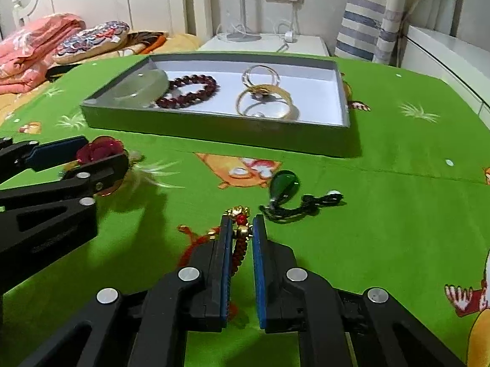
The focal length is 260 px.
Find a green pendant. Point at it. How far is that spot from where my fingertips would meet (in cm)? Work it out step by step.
Where the fingertips would meet: pixel (243, 232), depth ≈ 12.9 cm
Green pendant: pixel (284, 183), depth ≈ 19.6 cm
Forward = object depth - fingertip depth = 19.6 - 12.9 = 6.7 cm
Right of the fingertips ≈ 3.2 cm
Down from the fingertips ≈ -1.9 cm
Distance = √(forward² + right² + down²) = √(6.7² + 3.2² + (-1.9)²) = 7.7 cm
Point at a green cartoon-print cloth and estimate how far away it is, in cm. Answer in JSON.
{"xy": [418, 221], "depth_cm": 16.2}
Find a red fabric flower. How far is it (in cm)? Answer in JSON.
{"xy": [104, 147], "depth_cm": 17.3}
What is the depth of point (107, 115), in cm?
25.8
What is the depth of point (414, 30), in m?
0.503
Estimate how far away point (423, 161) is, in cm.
21.0
